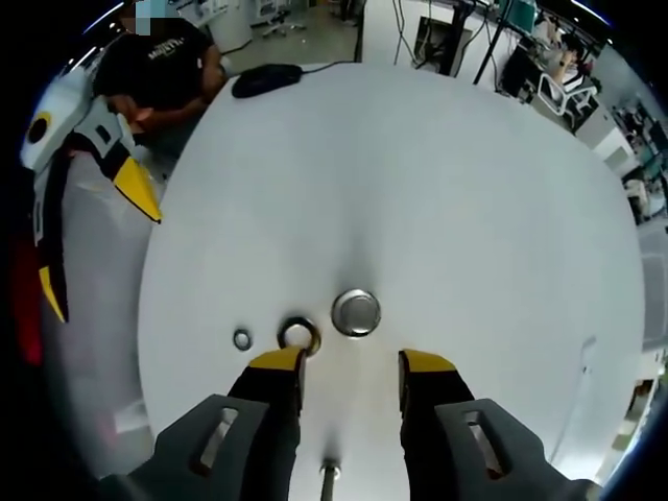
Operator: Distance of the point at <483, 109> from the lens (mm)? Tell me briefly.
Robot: 231 mm or so.
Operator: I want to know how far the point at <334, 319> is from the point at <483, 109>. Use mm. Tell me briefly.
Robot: Close to 356 mm.
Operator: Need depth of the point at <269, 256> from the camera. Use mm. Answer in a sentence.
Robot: It's 181 mm away.
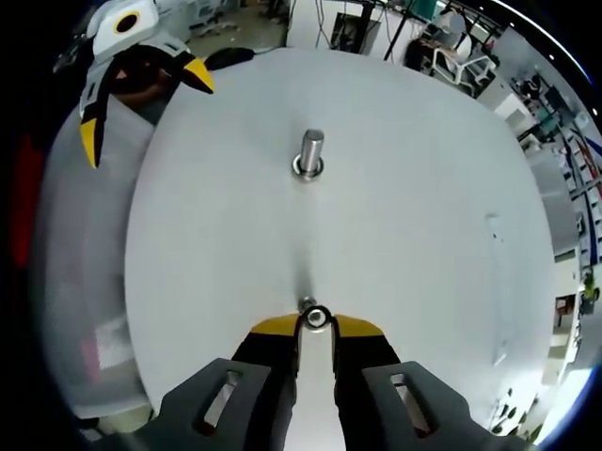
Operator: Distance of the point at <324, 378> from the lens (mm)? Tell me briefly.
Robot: 169 mm or so.
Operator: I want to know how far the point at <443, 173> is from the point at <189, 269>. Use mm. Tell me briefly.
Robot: Close to 378 mm.
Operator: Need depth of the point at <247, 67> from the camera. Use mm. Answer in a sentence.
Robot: It's 288 mm away.
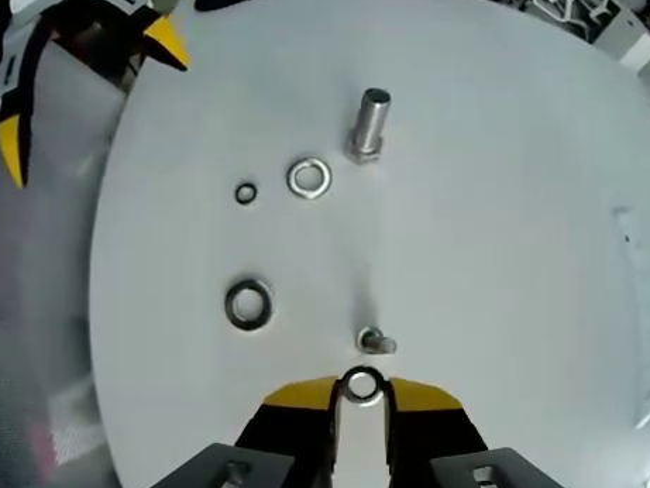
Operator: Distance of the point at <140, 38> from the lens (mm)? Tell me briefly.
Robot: 142 mm or so.
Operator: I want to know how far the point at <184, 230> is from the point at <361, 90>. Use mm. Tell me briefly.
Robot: Close to 202 mm.
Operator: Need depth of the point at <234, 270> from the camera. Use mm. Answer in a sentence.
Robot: It's 208 mm away.
